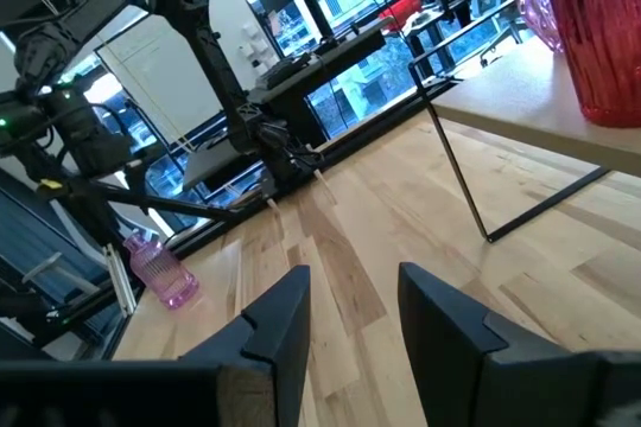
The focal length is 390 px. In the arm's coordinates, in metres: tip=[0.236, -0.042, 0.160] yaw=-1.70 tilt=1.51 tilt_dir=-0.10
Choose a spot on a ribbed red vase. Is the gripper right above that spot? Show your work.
Ribbed red vase: pixel (626, 36)
Where the gripper would land: below the image
Gap right in the image ≈ 0.118 m
Gap up in the image ≈ 0.059 m
Image right, in the arm's axes = (cos(yaw), sin(yaw)) = (cos(-1.70), sin(-1.70)) = (-0.129, -0.992)
Image up, in the arm's axes = (-sin(yaw), cos(yaw)) = (0.992, -0.129)
Move = gap right * image right + gap up * image up = 0.118 * (-0.129, -0.992) + 0.059 * (0.992, -0.129) = (0.043, -0.125) m
Goal = tip + move = (0.236, -0.042) + (0.043, -0.125) = (0.279, -0.167) m
Distance to move = sqrt(0.043^2 + (-0.125)^2) = 0.132 m
Lined up (within 0.02 m)? 0.132 >= 0.02, so no
